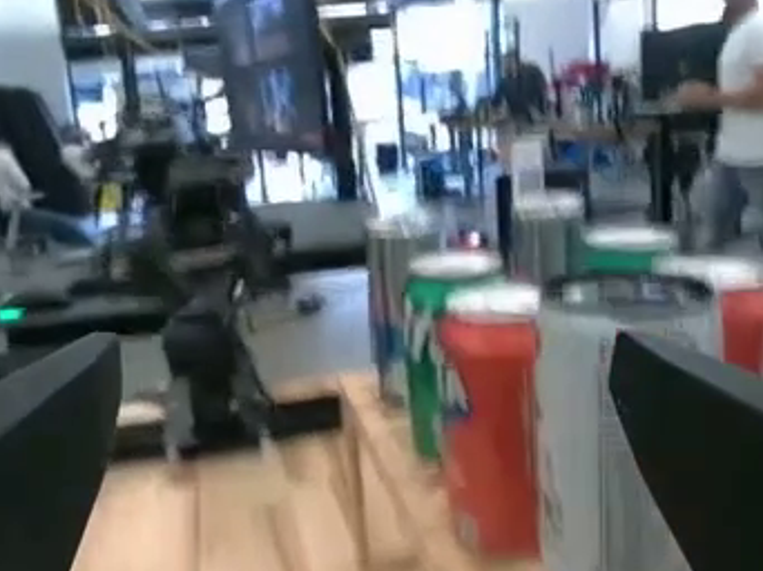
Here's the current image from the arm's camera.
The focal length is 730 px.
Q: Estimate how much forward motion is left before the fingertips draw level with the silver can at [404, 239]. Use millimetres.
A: 377
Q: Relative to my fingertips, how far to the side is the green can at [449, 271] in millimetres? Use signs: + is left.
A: -69
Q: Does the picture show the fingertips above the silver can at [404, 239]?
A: No.
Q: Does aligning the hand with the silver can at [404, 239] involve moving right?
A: Yes.
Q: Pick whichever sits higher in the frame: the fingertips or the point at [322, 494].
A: The fingertips.
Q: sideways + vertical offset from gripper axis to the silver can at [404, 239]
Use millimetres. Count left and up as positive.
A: -56, -125
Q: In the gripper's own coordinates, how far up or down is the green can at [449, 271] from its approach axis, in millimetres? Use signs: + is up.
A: -109
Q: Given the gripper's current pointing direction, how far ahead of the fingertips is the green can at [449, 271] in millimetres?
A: 284
